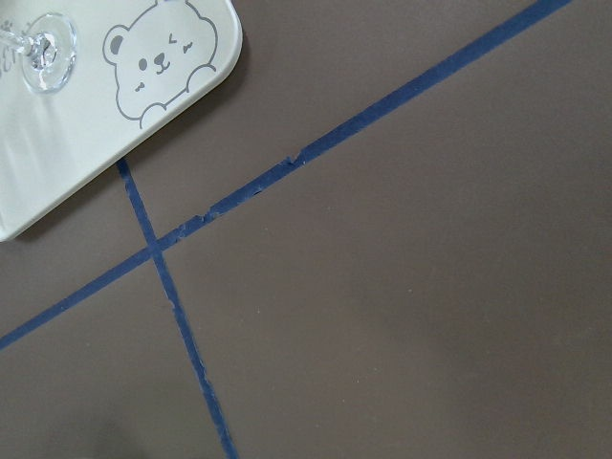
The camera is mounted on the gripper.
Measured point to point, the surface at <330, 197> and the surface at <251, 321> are 10.1 cm apart.
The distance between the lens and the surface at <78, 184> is 35.8 cm.
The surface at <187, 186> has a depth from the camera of 32.5 cm.
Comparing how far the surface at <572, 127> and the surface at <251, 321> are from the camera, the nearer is the surface at <572, 127>.
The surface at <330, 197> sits 28.0 cm from the camera.
